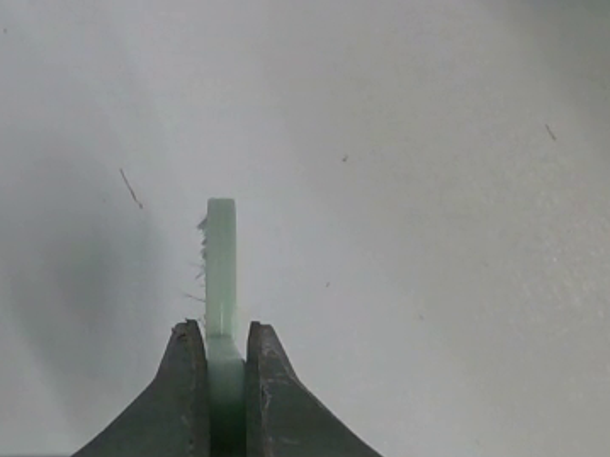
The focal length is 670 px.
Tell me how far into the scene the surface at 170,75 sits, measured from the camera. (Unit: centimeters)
About 37.4 cm.
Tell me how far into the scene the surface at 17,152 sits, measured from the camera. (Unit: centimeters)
About 36.6 cm.
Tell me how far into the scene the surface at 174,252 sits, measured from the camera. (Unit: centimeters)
About 37.2 cm.
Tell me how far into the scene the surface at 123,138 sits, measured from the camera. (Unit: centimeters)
About 37.1 cm.
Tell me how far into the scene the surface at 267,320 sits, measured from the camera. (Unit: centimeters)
About 37.6 cm.
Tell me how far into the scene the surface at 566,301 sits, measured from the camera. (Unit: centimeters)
About 39.1 cm.
